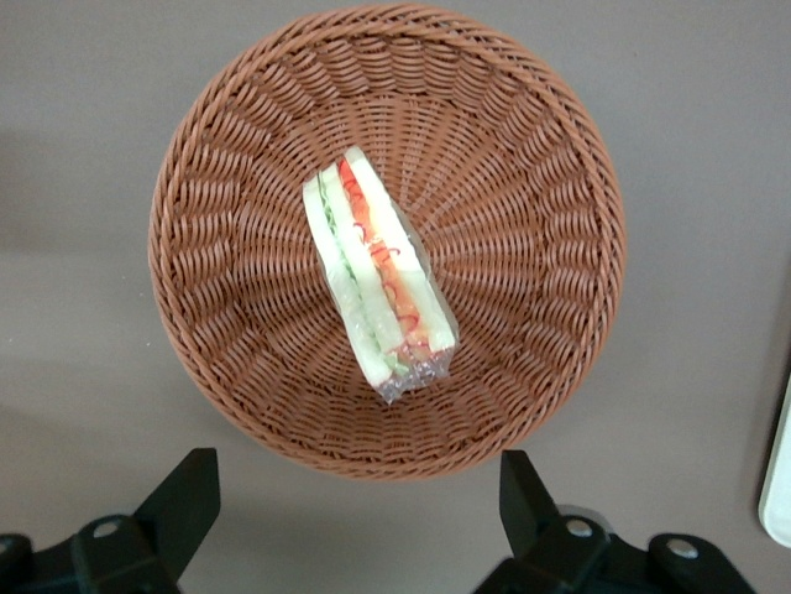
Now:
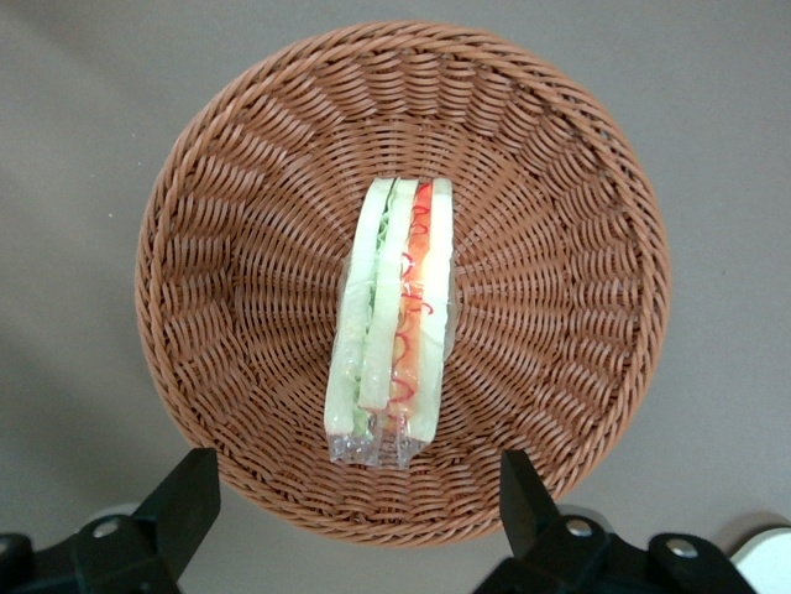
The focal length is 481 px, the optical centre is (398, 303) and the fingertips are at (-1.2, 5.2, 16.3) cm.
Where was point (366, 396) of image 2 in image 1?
[383, 342]
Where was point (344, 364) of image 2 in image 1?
[356, 331]
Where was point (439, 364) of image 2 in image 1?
[425, 286]
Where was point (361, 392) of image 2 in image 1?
[380, 343]
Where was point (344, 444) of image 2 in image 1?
[392, 387]
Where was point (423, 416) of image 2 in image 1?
[436, 330]
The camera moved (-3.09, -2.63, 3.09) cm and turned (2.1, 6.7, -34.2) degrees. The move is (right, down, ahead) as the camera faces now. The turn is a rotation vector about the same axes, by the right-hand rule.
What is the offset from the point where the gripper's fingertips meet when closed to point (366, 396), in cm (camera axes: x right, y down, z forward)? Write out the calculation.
Same point in image 1: (383, 342)
Lens distortion: small
Corrected for the turn = (383, 342) rotated by (-2.1, -6.7, 34.2) degrees = (304, 327)
Parallax in y = 327 - 396 = -69 px
Pixels from centre = 327 - 303 = 24 px
Depth = (focal length * move down - pixels from centre * move ahead) / parallax = (481 * (-2.63) - 24 * 3.09) / (-69) = (-1265.03 - 74.16) / (-69) = -1339.19 / (-69) = 19.4 cm
Right of the camera = (x - centre x) * depth / focal length = (366 - 398) * 19.4 / 481 = -1.3 cm
Down from the camera = (y - centre y) * depth / focal length = (396 - 303) * 19.4 / 481 = 3.8 cm
From the fingertips = (right, down, depth) - fingertips = (-1.3, 3.8, 19.4) - (-1.2, 5.2, 16.3) = (-0.1, -1.4, 3.1) cm
If I closed now, would that point be between the fingertips? no
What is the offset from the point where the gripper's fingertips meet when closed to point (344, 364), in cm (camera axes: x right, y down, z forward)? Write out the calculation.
Same point in image 1: (356, 331)
Lens distortion: small
Corrected for the turn = (356, 331) rotated by (-2.1, -6.7, 34.2) degrees = (288, 303)
Parallax in y = 303 - 364 = -61 px
Pixels from centre = 303 - 303 = 0 px
Depth = (focal length * move down - pixels from centre * move ahead) / parallax = (481 * (-2.63) - 0 * 3.09) / (-61) = (-1265.03 - 0) / (-61) = -1265.03 / (-61) = 20.7 cm
Right of the camera = (x - centre x) * depth / focal length = (344 - 398) * 20.7 / 481 = -2.3 cm
Down from the camera = (y - centre y) * depth / focal length = (364 - 303) * 20.7 / 481 = 2.6 cm
From the fingertips = (right, down, depth) - fingertips = (-2.3, 2.6, 20.7) - (-1.2, 5.2, 16.3) = (-1.1, -2.6, 4.4) cm
If I closed now, would that point be between the fingertips? no
